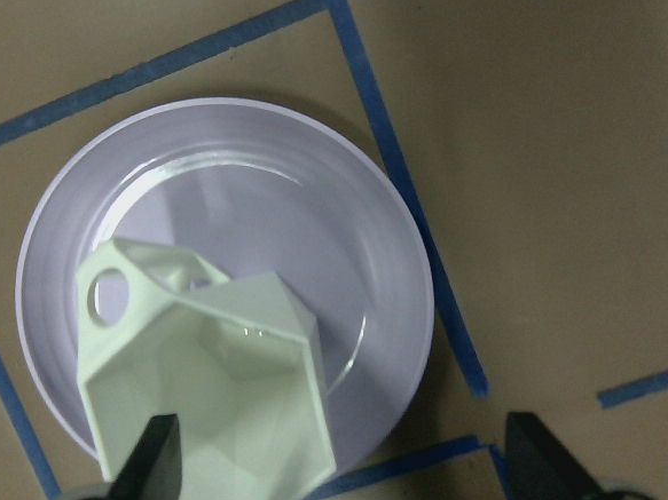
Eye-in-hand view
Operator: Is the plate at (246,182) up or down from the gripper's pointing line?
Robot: up
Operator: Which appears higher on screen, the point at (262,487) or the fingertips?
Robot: the fingertips
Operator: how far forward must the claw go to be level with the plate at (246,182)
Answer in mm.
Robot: 110
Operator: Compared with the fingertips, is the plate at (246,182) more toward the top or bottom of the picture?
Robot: top
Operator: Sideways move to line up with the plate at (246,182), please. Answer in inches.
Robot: left by 1.6
